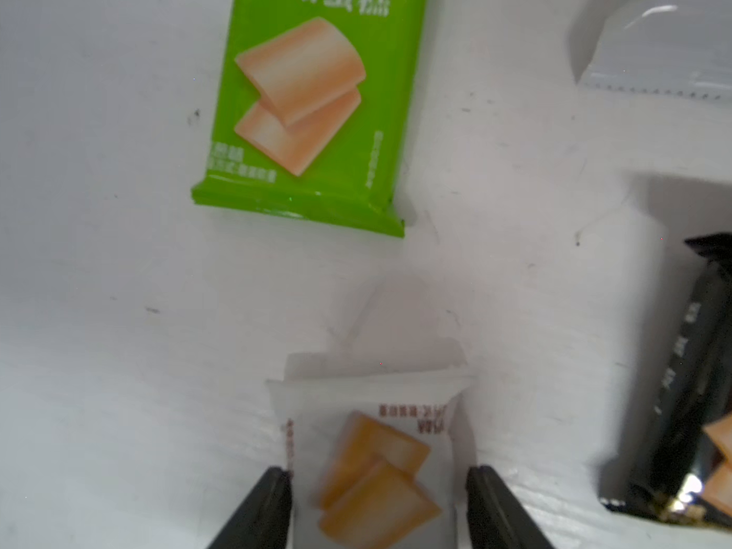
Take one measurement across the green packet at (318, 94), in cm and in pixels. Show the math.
Real size ≈ 4.4 cm
Endpoints: (221, 84), (408, 104)
Size in the image = √((408 − 221)² + (104 − 84)²) = 188 px
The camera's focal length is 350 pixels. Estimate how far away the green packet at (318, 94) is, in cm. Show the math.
Distance = focal length × real size / size in the image = 350 × 4.4 / 188 = 8.2 cm
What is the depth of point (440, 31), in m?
0.092
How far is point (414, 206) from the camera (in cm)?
9.5
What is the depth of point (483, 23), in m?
0.091
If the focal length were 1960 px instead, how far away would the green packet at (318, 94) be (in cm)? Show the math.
Distance = focal length × real size / size in the image = 1960 × 4.4 / 188 = 45.9 cm
